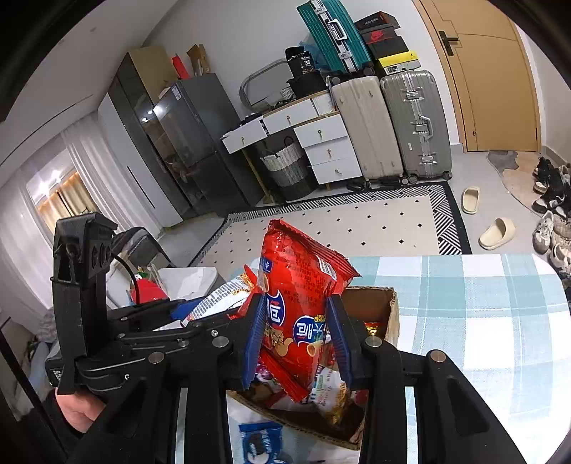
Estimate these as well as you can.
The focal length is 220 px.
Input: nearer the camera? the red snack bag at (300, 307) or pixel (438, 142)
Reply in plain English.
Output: The red snack bag at (300, 307) is nearer the lens.
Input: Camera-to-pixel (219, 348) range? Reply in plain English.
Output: About 7 centimeters.
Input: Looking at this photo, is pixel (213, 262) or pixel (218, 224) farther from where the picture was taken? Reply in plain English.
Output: Pixel (218, 224).
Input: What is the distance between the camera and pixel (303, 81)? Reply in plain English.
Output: Its depth is about 118 centimeters.
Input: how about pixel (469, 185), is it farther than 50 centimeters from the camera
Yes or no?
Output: Yes.
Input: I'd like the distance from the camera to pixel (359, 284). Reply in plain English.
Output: I'd say 34 centimeters.
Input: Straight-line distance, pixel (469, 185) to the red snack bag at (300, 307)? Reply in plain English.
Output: ~153 centimeters
